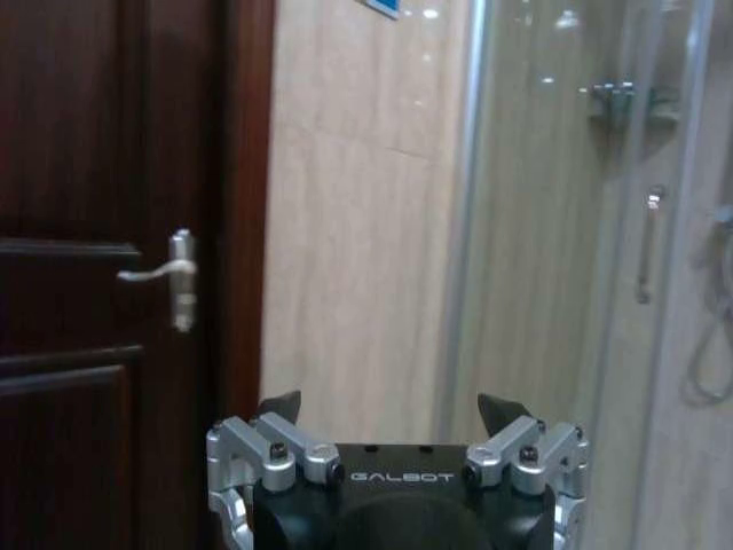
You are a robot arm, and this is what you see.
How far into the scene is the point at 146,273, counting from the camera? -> 65.2 cm from the camera.
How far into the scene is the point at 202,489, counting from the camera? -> 75.2 cm from the camera.
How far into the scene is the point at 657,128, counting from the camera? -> 128.5 cm from the camera.
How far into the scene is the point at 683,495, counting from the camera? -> 117.3 cm from the camera.
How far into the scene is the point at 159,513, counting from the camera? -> 71.6 cm from the camera.
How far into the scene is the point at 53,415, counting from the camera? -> 61.3 cm from the camera.
